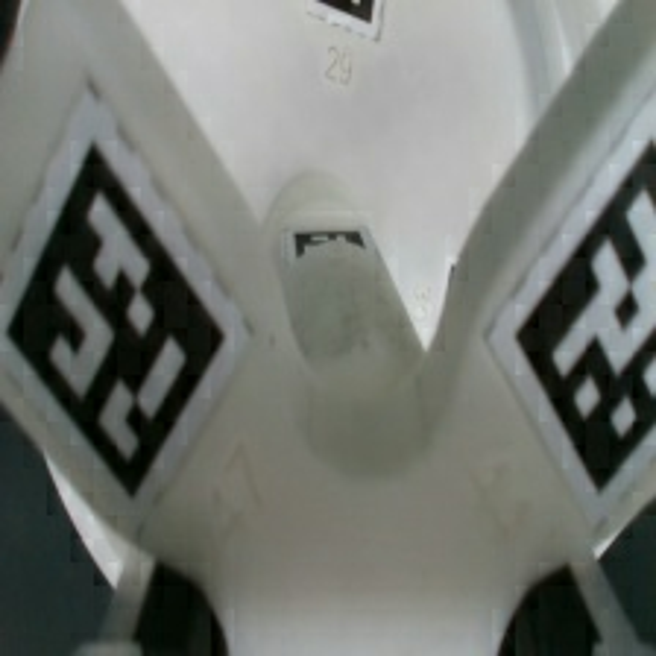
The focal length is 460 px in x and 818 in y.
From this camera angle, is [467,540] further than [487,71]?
No

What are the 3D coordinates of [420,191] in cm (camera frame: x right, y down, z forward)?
(3.3, -2.8, 17.4)

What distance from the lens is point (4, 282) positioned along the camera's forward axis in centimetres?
5.4

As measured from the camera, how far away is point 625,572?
0.225 meters

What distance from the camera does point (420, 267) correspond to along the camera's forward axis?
0.589 ft

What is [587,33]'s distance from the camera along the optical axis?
0.501 ft

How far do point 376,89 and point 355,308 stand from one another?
0.086 meters

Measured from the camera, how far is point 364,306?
9.3 cm

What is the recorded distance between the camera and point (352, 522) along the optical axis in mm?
66

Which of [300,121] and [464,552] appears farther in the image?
[300,121]

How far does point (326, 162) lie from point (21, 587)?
159 millimetres

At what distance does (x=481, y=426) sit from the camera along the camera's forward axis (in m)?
0.061

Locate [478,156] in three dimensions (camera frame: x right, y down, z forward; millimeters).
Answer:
(55, -35, 173)

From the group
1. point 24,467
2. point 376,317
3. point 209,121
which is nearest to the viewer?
point 376,317

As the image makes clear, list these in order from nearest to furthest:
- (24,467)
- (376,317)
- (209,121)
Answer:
1. (376,317)
2. (209,121)
3. (24,467)

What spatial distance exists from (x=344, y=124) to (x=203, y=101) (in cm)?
4.9

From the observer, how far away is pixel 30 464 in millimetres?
181

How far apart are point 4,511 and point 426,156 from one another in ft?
0.598

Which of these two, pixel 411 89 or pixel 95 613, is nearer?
pixel 411 89

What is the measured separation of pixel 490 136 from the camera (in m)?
0.172

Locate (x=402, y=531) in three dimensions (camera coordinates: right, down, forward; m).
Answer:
(0.010, 0.017, 0.066)
